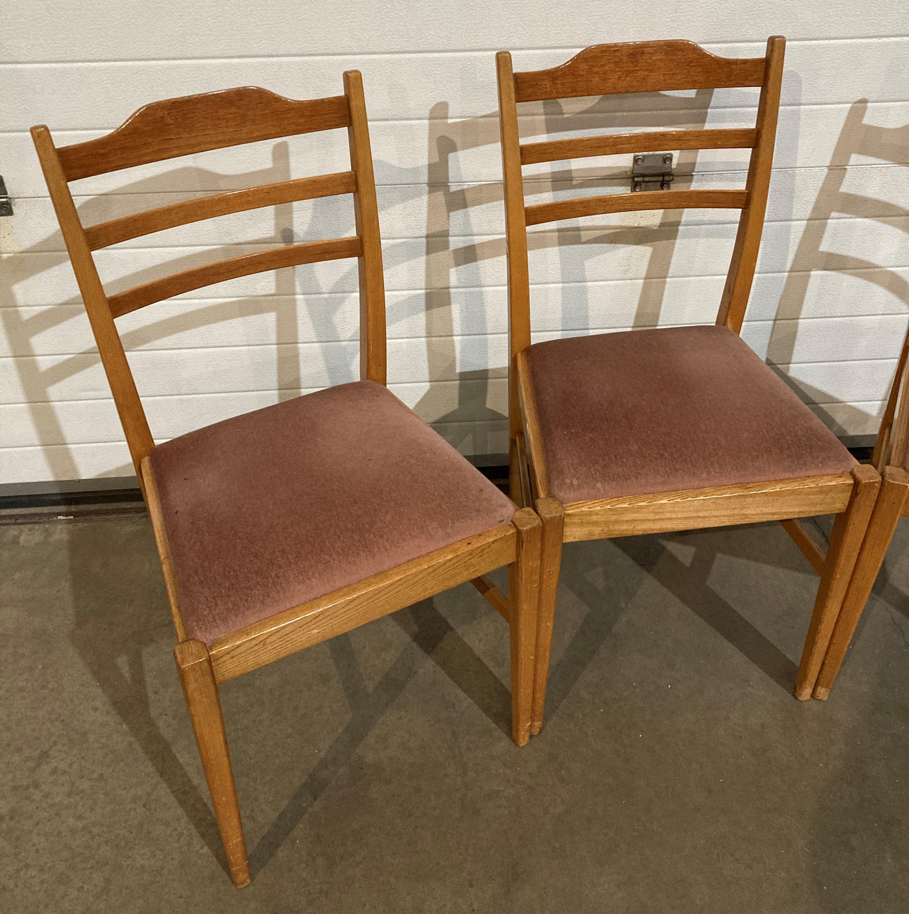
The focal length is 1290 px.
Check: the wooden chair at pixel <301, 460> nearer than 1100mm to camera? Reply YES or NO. NO
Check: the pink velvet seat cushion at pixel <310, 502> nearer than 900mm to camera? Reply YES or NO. NO
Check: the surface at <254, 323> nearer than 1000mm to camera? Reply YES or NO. NO
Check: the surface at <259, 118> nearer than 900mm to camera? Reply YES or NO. NO
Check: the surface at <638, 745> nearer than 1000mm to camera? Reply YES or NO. NO
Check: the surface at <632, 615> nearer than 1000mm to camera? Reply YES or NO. NO
